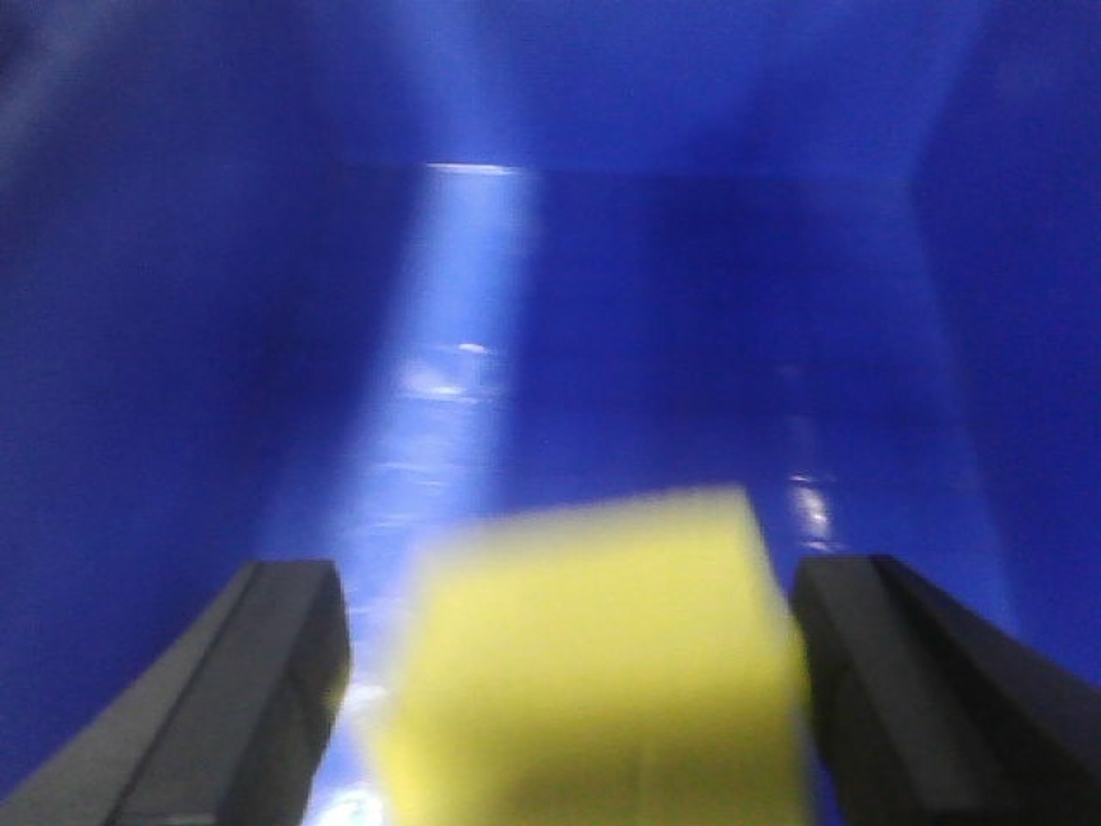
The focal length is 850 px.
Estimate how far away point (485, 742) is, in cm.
9.9
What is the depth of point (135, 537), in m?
0.28
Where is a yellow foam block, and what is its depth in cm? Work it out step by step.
Pixel: (602, 670)
Edges: (403, 659), (802, 659)
Size in the image = 802 - 403 = 399 px
True size ~ 4.9 cm
Depth = focal length * true size / size in the image = 850 * 4.9 / 399 = 10.4 cm
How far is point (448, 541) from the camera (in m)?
0.34
